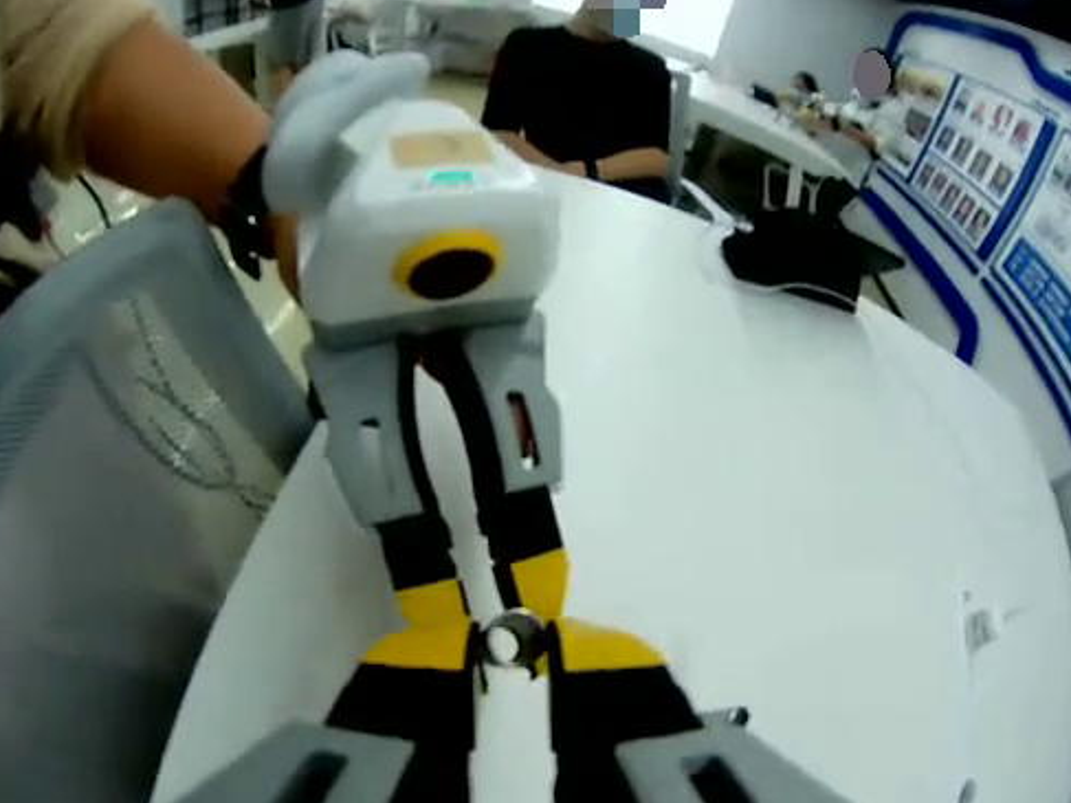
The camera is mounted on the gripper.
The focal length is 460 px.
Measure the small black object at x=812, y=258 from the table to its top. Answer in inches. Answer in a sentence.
I'd say 3.9 in.

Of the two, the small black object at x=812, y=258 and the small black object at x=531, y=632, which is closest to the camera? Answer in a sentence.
The small black object at x=531, y=632 is nearer.

